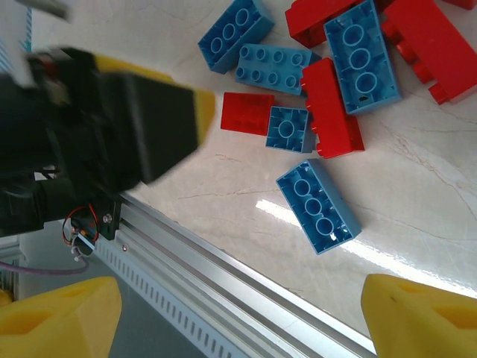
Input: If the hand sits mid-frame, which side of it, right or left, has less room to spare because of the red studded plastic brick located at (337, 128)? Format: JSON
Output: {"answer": "right"}
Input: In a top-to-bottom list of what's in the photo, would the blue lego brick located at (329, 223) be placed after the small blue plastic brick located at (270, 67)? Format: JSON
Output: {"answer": "yes"}
